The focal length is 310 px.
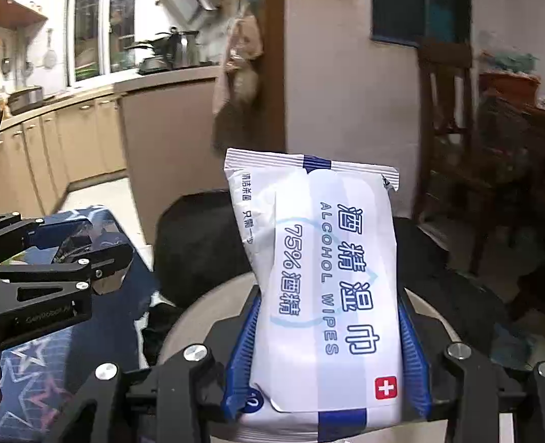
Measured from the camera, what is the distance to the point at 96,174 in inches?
93.87

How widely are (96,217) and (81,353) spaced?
0.344 meters

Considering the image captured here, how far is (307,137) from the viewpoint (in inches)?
41.05

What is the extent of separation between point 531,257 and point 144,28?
11.070 ft

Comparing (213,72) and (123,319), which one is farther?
(213,72)

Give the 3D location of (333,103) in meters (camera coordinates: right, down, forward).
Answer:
(0.204, -0.416, 1.019)

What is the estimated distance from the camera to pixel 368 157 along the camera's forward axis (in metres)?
1.174

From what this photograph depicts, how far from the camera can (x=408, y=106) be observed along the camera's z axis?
1139mm

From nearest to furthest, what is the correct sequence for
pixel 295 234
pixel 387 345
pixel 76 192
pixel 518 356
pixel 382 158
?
1. pixel 387 345
2. pixel 295 234
3. pixel 518 356
4. pixel 382 158
5. pixel 76 192

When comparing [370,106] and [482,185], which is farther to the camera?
[370,106]

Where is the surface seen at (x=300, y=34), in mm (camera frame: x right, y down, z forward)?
(67, -601, 867)

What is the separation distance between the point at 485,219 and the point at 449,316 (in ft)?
1.692

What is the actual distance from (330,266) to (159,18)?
3143 millimetres

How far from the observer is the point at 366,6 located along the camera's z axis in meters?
0.885

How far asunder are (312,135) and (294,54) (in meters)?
0.293

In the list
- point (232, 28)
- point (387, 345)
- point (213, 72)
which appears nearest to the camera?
point (387, 345)

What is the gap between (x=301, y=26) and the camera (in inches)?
33.57

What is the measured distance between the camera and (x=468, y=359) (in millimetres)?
65

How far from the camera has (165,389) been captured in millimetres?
67

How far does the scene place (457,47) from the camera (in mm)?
1042

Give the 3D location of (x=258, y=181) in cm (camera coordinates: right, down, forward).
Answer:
(-0.6, -1.7, 13.4)

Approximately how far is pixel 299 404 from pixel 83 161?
2818 millimetres

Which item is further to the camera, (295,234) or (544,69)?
(544,69)
